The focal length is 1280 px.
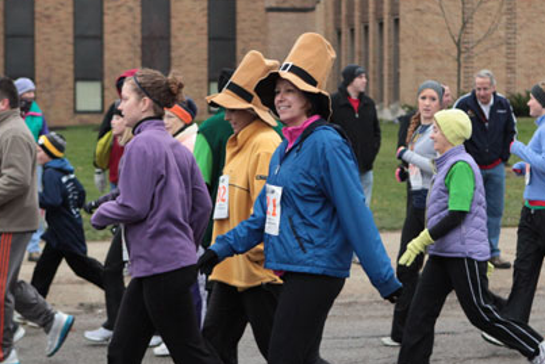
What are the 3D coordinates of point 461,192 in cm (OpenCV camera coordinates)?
(114, 6, 762)

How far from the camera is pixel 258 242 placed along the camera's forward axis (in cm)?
602

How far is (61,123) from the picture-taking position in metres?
48.8

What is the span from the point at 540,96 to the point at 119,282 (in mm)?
3333

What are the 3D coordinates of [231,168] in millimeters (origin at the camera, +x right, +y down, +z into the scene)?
(-211, -70, 6659)

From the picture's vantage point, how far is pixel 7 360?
8671 millimetres

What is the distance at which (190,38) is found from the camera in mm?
49004

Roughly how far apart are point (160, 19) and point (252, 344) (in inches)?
1571

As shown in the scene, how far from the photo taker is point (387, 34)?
3925cm

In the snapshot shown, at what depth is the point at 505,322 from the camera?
26.2ft

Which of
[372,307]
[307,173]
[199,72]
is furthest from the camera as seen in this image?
[199,72]

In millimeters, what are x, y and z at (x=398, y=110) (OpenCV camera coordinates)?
(3803, -2168, 38463)

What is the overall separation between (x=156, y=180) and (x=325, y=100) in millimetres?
882

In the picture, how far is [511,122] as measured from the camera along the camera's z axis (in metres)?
13.5

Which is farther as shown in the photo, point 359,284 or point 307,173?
point 359,284

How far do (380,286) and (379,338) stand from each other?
4.09 meters

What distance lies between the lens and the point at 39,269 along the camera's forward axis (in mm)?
10221

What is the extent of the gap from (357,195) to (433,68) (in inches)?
1274

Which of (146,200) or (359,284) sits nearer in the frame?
(146,200)

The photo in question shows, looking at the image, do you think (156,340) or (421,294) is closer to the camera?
(421,294)

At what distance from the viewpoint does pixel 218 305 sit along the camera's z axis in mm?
6566

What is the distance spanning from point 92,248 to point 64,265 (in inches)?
44.4

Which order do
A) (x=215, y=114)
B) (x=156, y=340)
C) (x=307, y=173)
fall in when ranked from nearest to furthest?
(x=307, y=173), (x=215, y=114), (x=156, y=340)
